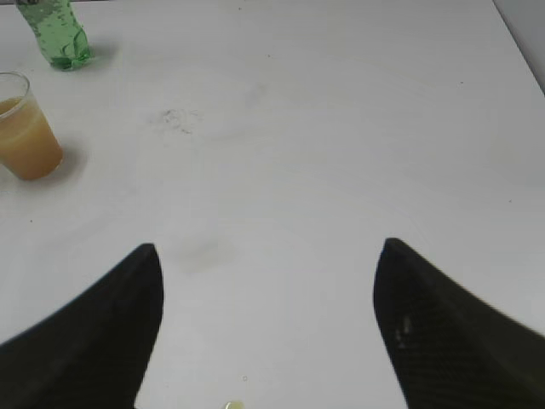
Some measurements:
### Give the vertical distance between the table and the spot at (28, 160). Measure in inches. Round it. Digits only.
1

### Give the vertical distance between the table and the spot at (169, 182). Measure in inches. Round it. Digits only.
0

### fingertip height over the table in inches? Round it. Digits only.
9

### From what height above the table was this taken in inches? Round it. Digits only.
13

